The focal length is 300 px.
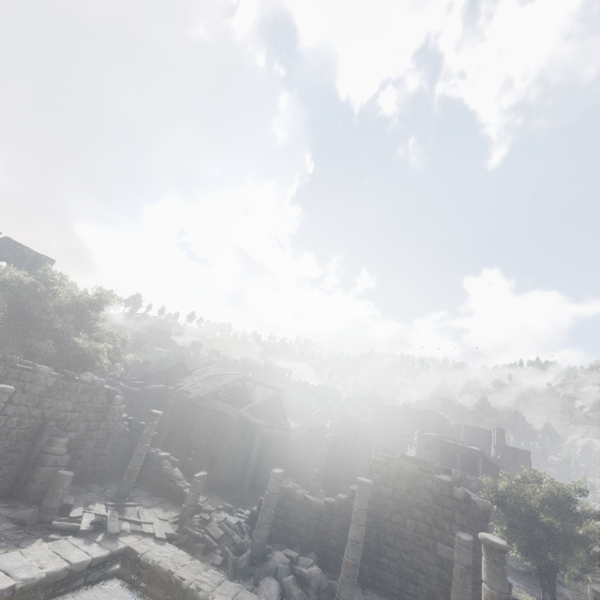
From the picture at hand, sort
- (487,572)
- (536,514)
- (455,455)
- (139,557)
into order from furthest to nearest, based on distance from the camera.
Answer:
1. (455,455)
2. (536,514)
3. (139,557)
4. (487,572)

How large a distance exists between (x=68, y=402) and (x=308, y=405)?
6564 cm

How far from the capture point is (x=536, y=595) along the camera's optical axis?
23.0 metres

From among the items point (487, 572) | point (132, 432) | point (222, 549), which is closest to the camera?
point (487, 572)

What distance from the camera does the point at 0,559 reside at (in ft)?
24.1

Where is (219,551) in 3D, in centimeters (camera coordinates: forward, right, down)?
(1129, -302, 947)

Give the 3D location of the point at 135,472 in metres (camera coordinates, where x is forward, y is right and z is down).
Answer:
(13.91, -7.63, 7.98)

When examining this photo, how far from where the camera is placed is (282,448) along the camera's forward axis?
26.0 meters

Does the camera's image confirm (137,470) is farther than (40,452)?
Yes

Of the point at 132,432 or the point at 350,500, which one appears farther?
the point at 132,432

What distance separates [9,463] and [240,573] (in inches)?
380

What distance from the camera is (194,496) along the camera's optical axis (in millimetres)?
12758

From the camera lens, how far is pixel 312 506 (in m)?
13.6

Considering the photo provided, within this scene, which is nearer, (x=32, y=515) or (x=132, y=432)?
(x=32, y=515)

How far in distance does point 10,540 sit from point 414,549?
13966 mm

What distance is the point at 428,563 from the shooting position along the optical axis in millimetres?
11930

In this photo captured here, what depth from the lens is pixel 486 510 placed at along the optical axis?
12141mm

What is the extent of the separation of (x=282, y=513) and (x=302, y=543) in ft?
4.62

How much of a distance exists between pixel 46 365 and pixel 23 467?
975cm

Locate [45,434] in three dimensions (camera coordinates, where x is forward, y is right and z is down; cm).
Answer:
(1224, -1039, 549)

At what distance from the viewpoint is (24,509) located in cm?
1088

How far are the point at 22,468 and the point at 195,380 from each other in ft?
59.2

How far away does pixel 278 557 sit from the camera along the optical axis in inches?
430
